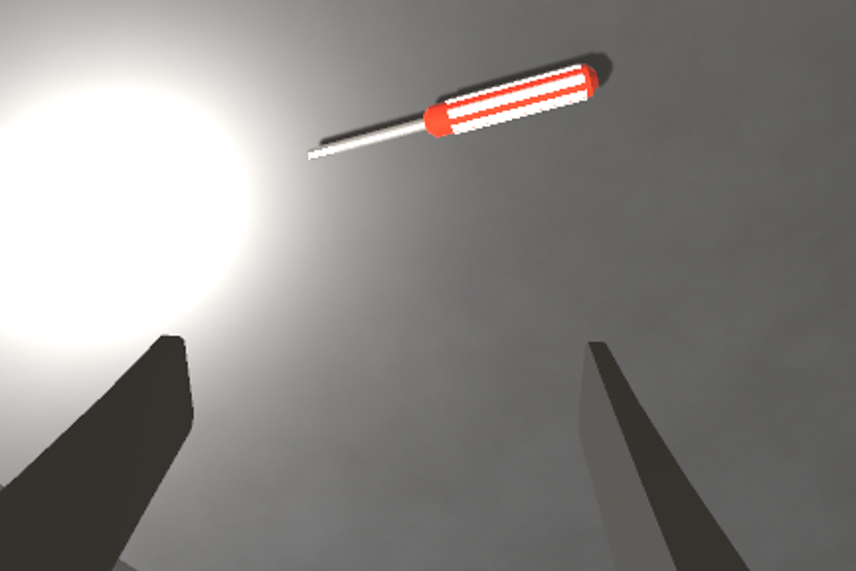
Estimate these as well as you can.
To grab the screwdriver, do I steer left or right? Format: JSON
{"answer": "right"}
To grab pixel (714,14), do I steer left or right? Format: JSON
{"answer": "right"}
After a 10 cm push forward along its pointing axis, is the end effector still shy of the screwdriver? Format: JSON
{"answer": true}
